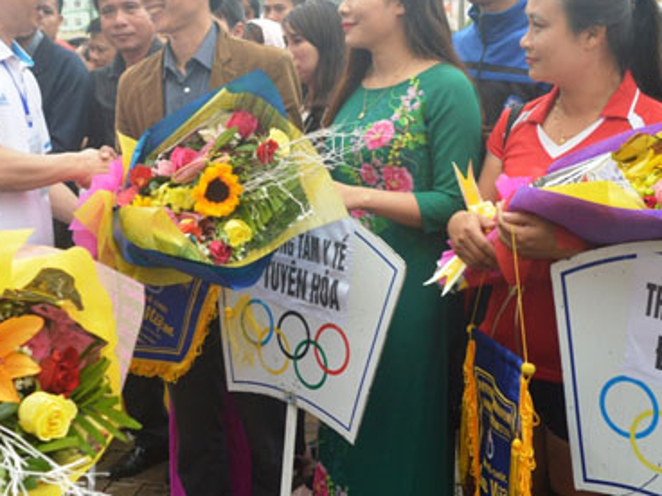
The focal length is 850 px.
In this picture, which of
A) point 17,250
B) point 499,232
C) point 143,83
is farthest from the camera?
point 143,83

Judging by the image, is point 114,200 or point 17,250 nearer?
point 17,250

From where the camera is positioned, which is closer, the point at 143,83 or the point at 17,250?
the point at 17,250

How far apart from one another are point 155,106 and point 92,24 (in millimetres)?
2833

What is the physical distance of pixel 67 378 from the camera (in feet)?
4.82

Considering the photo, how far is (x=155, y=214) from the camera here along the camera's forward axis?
2.30 meters

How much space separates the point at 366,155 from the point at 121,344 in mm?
1190

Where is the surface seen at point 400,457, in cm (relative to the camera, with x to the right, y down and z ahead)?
(22, 69, 280)

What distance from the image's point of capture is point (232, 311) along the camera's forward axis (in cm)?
293

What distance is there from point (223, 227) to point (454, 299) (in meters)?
0.99

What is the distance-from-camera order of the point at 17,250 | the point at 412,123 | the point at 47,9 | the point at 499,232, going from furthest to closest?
1. the point at 47,9
2. the point at 412,123
3. the point at 499,232
4. the point at 17,250

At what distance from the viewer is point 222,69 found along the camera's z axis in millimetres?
3279

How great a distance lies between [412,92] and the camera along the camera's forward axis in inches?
106

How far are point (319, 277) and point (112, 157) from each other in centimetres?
86

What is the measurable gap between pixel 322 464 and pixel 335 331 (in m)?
0.60

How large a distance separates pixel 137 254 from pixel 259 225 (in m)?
0.38

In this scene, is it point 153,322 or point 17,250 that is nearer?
point 17,250

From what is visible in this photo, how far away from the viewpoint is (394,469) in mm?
2806

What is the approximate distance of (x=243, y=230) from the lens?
2.37m

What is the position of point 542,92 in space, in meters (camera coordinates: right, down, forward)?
(0.93, -0.69, 3.84)

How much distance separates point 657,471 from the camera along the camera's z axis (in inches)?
82.5

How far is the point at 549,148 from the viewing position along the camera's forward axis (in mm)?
2603

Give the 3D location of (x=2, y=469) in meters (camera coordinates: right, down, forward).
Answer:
(-0.51, 0.34, 1.27)
